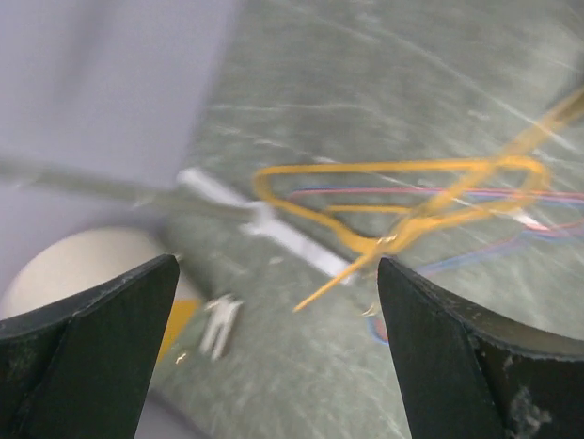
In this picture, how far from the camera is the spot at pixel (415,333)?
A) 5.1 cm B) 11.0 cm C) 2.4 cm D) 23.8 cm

B)

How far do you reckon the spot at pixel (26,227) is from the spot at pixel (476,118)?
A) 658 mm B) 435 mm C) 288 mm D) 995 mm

A)

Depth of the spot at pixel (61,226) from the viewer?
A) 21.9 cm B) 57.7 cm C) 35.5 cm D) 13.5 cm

B)

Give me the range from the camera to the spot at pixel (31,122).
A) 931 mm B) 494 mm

B)

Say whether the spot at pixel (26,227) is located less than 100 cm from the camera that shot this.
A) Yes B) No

A)

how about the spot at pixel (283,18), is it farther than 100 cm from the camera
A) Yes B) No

B)

